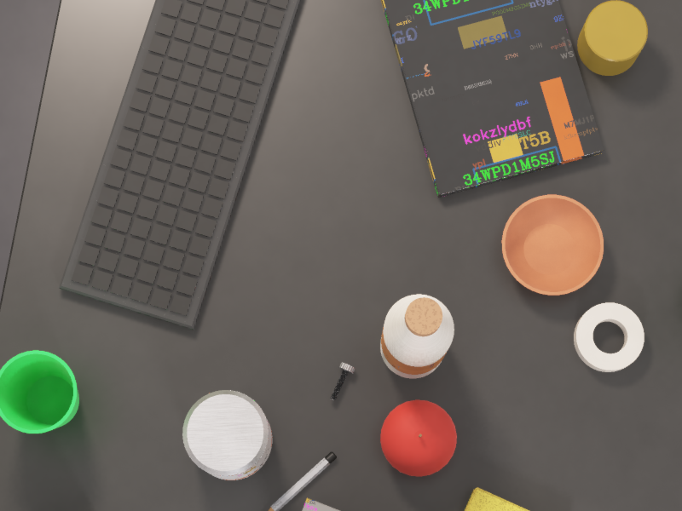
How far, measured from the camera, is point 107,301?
1.757 m

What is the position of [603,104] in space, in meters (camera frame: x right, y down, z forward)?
(0.247, -0.143, 1.800)

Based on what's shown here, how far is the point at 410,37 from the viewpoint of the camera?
1793 millimetres

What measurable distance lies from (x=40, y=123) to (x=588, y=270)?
530mm

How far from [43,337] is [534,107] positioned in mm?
503

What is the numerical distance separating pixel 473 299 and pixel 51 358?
392mm

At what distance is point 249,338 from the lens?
5.791ft

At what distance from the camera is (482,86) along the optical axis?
178.6cm

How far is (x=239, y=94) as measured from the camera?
178.6 cm

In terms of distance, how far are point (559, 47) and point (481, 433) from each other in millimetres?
369

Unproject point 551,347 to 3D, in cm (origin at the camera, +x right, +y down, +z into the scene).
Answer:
(19.5, 8.5, 176.5)

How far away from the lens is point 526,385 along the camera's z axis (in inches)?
69.26

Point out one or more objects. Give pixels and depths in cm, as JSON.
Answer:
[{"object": "bowl", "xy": [552, 244], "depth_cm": 177.5}]

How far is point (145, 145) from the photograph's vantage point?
1775mm

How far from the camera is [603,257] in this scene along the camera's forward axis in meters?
1.778
